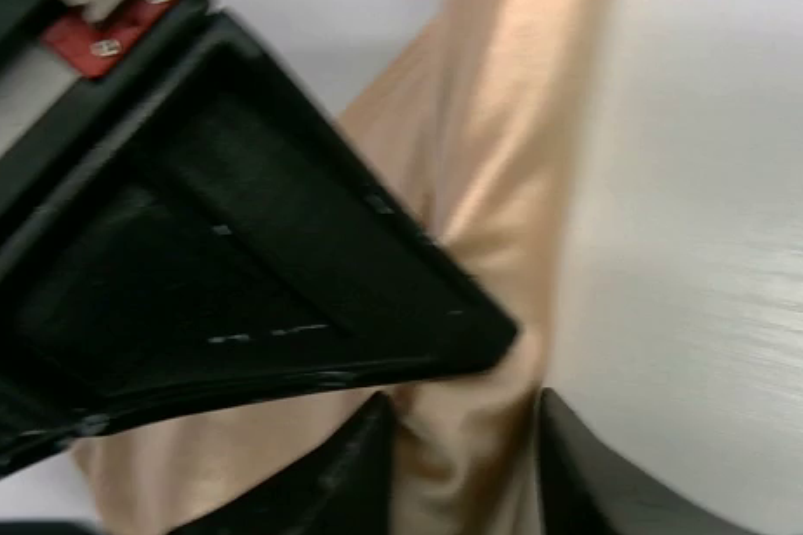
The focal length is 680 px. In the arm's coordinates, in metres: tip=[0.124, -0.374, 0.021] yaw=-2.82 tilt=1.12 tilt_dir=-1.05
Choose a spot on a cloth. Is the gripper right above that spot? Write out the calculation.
Cloth: pixel (466, 125)
Spot straight below the gripper: (459, 405)
Offset right in the image ≈ 0.006 m
Offset up in the image ≈ 0.061 m
Image right, in the arm's axes = (cos(yaw), sin(yaw)) = (cos(-2.82), sin(-2.82)) = (-0.949, -0.316)
Image up, in the arm's axes = (-sin(yaw), cos(yaw)) = (0.316, -0.949)
Move = offset right × image right + offset up × image up = 0.006 × (-0.949, -0.316) + 0.061 × (0.316, -0.949) = (0.014, -0.060) m
Target = tip + move = (0.124, -0.374) + (0.014, -0.060) = (0.138, -0.434) m
Length of the move = √(0.014² + (-0.060)²) = 0.062 m
Lined up (within 0.02 m)? 0.062 ≥ 0.02, so no
